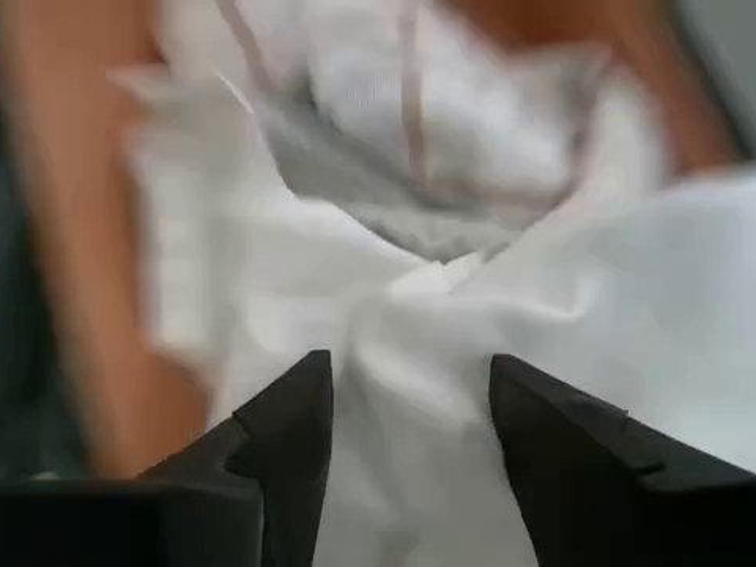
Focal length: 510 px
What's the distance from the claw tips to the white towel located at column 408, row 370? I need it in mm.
approx. 4 mm

